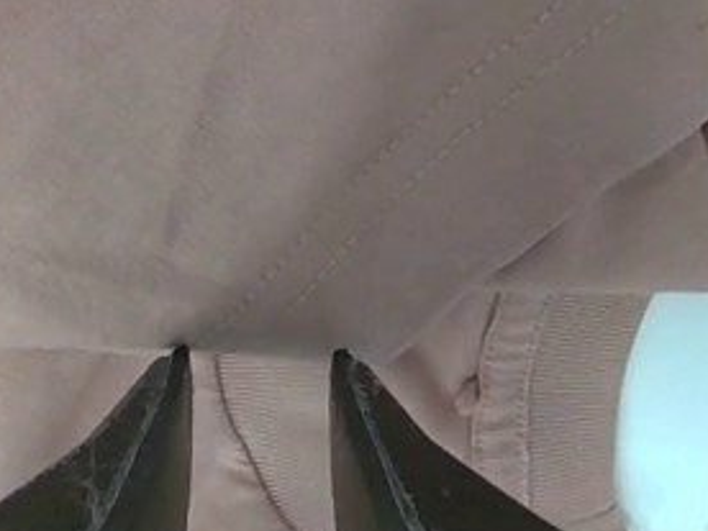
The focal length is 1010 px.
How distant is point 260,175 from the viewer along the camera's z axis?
13.8 centimetres

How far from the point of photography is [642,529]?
0.684 feet

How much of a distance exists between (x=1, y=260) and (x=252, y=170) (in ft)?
0.122

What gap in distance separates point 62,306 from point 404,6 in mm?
63

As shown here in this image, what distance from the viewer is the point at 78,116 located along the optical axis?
0.130m

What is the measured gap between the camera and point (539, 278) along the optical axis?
15.6cm

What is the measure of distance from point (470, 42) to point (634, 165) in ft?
0.095

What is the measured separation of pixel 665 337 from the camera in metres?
0.188

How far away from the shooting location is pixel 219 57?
5.12 inches

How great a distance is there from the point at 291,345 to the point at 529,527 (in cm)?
7.3

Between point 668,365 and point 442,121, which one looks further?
point 668,365

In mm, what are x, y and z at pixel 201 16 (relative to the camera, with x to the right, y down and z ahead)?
(-20, -32, 128)

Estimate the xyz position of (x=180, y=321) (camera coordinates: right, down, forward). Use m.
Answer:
(-0.026, 0.008, 0.147)

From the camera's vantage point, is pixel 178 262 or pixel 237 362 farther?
pixel 237 362

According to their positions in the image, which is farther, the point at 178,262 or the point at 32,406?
the point at 32,406

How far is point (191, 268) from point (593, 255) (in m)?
0.060

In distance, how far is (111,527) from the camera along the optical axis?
0.085 meters

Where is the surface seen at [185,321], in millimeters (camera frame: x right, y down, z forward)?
(-25, 8, 147)

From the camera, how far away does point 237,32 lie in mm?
129

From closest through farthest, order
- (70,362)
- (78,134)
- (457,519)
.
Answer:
(457,519)
(78,134)
(70,362)

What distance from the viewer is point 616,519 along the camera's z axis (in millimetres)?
204

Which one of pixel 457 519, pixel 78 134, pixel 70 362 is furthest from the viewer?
pixel 70 362

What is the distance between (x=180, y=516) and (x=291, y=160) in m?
0.050
